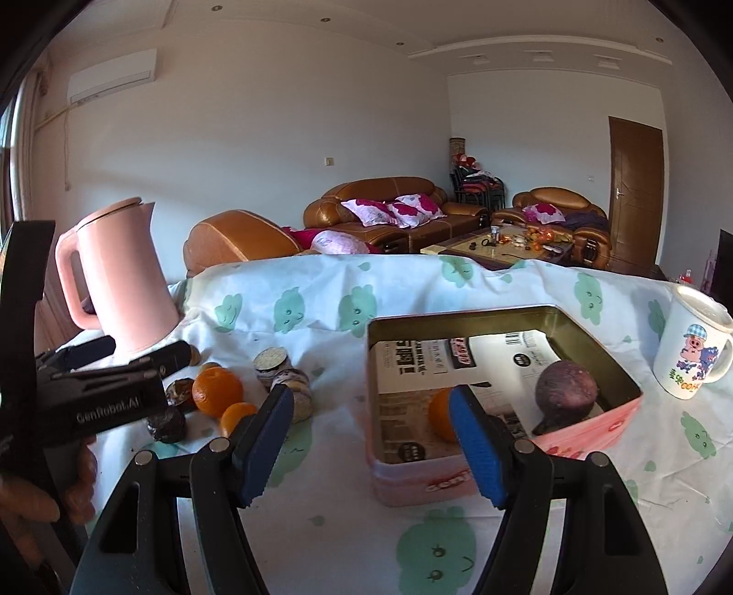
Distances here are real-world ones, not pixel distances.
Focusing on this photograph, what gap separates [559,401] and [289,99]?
2.988m

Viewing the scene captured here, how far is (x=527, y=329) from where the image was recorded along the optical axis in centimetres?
26.4

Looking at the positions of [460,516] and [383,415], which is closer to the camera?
[460,516]

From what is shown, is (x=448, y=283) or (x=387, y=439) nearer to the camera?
(x=387, y=439)

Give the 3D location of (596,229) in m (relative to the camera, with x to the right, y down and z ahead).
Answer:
(2.559, -0.975, 2.302)

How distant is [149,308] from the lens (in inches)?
12.41

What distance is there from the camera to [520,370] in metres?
0.232

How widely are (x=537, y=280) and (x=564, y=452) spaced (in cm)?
21.1

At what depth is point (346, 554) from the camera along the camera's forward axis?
0.361 feet

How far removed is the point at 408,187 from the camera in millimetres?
3082

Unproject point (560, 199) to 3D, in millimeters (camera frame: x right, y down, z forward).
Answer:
(2505, -1515, 2834)

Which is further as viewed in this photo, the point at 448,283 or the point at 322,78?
the point at 322,78

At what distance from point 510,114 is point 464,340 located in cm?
457.6

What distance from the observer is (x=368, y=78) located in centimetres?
249.7

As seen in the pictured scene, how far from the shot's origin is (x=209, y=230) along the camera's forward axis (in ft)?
3.873

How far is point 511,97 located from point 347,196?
3183 millimetres

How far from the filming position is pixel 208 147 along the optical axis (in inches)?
68.41

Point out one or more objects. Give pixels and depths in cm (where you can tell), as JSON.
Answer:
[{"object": "dark purple fruit", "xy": [566, 389], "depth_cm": 15.0}, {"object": "white cartoon mug", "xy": [694, 341]}, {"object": "pink tin", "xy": [614, 424]}]
